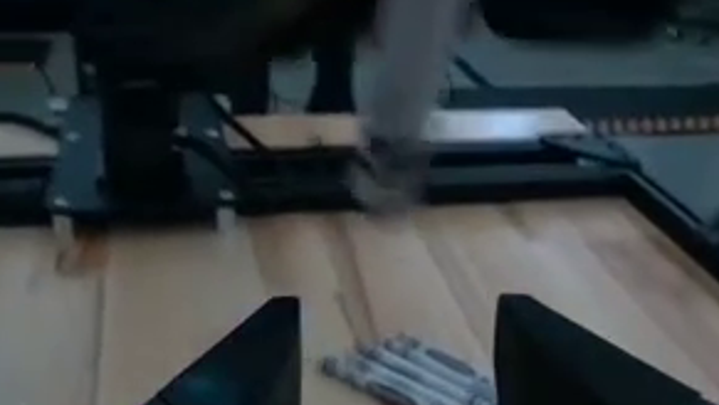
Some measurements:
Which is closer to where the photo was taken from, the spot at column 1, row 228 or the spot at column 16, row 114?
The spot at column 1, row 228
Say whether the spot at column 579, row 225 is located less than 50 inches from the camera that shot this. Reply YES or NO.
YES
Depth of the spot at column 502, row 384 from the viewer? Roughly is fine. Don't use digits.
Four inches
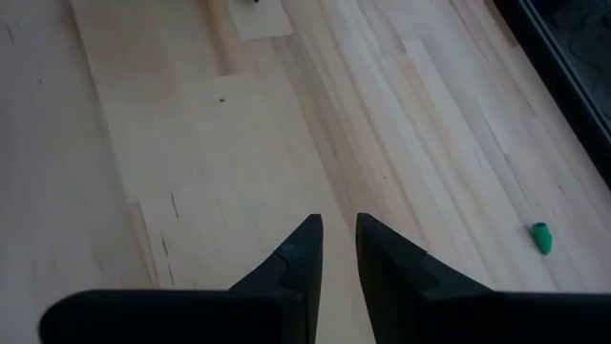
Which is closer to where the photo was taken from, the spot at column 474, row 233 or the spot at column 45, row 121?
The spot at column 45, row 121
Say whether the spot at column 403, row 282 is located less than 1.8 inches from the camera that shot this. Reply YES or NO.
NO
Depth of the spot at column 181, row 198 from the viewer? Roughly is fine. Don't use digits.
Seven inches
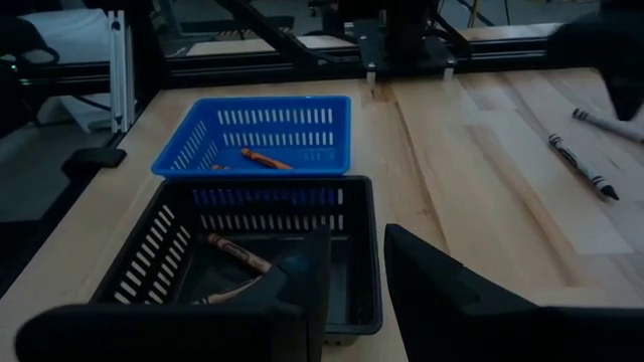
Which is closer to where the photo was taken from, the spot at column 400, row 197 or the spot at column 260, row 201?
The spot at column 260, row 201
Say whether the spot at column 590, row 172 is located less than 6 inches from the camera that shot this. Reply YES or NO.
NO
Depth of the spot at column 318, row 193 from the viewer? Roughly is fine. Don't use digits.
Nine inches
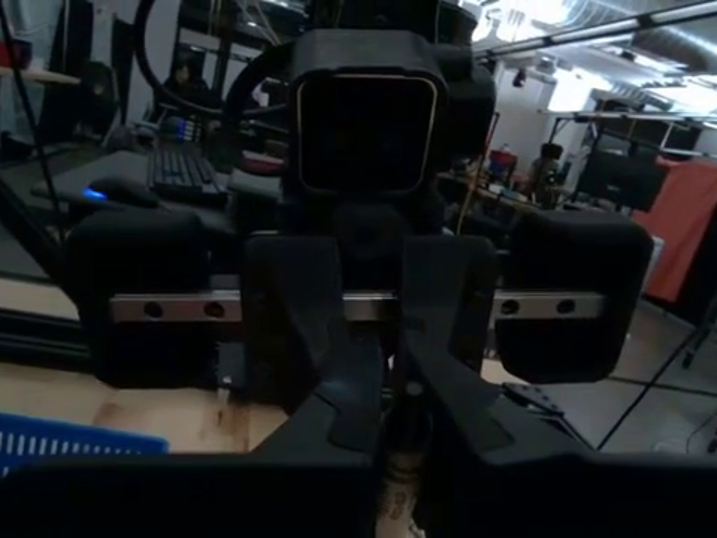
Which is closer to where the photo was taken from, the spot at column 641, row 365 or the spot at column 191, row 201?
The spot at column 191, row 201
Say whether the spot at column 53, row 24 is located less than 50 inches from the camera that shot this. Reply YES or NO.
NO
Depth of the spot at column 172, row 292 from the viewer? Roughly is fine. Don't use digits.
Seven inches
